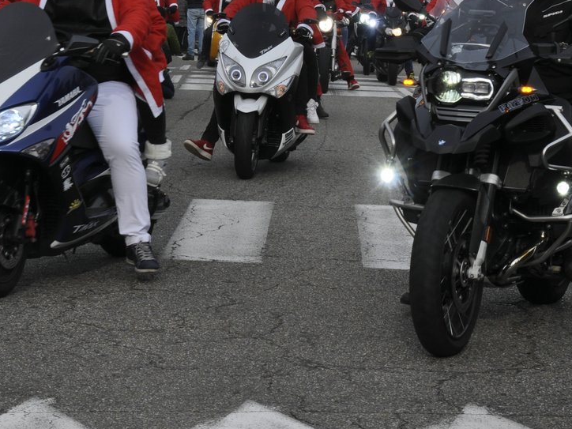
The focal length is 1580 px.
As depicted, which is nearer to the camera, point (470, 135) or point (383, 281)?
point (470, 135)

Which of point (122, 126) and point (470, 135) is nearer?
point (470, 135)

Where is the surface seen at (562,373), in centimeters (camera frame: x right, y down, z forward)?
(110, 63, 636)

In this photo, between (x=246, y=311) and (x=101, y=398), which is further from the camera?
(x=246, y=311)

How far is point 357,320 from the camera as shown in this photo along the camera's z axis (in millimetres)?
7226

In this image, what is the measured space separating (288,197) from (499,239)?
4.94 metres

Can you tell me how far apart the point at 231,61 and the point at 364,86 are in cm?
1431

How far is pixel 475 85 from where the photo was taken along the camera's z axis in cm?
639

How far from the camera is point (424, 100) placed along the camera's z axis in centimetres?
655

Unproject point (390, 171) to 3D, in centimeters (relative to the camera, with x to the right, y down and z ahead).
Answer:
(45, -18, 680)

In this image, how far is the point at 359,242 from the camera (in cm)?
955

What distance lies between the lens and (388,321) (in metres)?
7.22

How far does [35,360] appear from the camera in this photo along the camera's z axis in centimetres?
621

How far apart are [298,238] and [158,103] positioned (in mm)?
1674

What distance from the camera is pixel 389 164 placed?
6814mm

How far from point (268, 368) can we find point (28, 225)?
1706mm

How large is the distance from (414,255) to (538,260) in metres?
0.85

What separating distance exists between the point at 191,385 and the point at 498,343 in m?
1.56

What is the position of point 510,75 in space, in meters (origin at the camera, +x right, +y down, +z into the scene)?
(0.91, -0.56, 6.42)

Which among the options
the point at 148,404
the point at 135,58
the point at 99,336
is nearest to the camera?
the point at 148,404

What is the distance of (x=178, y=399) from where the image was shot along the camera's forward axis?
5722 millimetres

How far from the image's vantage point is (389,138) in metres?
6.93

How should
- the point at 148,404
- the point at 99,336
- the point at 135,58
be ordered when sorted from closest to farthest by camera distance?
the point at 148,404, the point at 99,336, the point at 135,58
